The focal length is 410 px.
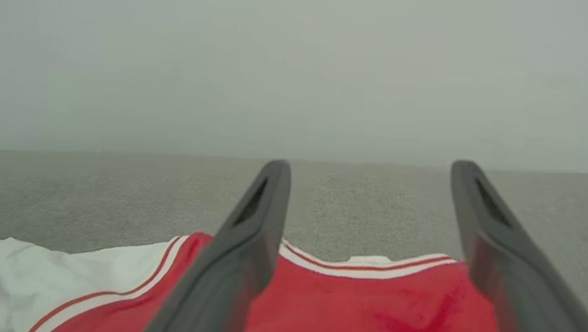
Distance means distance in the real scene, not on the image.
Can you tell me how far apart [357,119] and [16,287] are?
0.469m

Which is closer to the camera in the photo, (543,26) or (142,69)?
(543,26)

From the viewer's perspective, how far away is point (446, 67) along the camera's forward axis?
1.850ft

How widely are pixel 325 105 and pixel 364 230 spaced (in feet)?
1.037

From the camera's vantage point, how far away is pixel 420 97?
0.595 metres

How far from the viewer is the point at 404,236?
0.350m

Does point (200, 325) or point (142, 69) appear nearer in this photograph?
point (200, 325)

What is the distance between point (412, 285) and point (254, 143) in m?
0.471

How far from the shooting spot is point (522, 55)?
1.737ft

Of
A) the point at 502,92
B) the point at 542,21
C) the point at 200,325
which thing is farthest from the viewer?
the point at 502,92

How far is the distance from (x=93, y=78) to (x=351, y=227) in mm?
562

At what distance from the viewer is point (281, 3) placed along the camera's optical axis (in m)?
0.586

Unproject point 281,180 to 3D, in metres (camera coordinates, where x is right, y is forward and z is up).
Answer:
(-0.003, 0.103, -0.003)

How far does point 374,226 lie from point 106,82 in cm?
55.8

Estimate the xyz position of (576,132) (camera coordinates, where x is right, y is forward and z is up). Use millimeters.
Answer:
(431, 555, 51)

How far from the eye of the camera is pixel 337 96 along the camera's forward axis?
627 millimetres

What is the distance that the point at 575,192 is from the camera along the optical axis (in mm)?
395

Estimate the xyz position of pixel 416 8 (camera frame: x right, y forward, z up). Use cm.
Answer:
(17.1, 53.9, 22.1)

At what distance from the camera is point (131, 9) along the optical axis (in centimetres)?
65.1

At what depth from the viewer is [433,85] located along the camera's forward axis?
580 mm

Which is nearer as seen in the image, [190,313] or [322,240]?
[190,313]

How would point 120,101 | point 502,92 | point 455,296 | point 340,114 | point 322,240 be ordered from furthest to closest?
point 120,101
point 340,114
point 502,92
point 322,240
point 455,296

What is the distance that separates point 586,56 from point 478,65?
6.03 inches
